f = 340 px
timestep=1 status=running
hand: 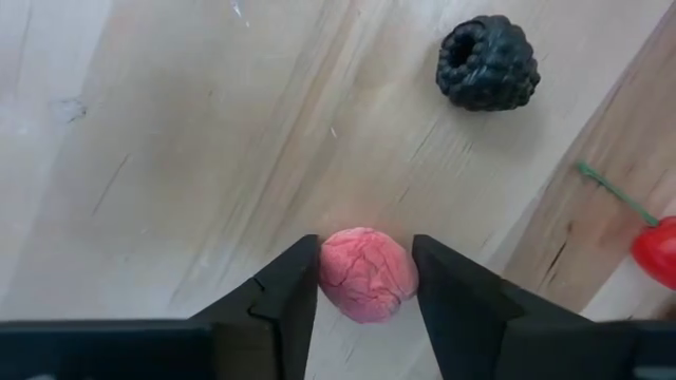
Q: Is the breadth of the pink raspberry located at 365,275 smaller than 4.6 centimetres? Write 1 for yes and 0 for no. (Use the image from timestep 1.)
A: 1
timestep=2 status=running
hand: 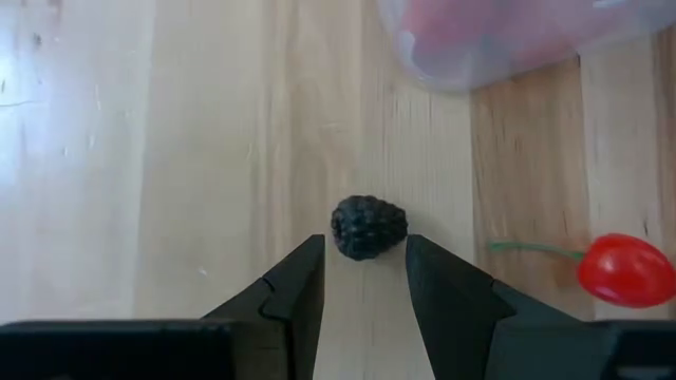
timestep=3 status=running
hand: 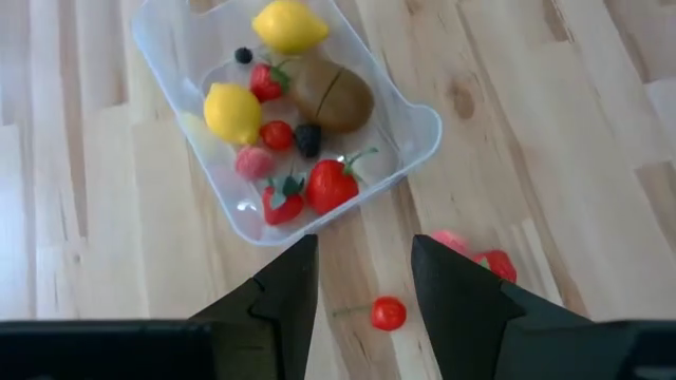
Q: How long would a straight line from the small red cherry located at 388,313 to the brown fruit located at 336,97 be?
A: about 15.6 centimetres
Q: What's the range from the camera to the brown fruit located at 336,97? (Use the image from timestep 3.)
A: about 24.5 centimetres
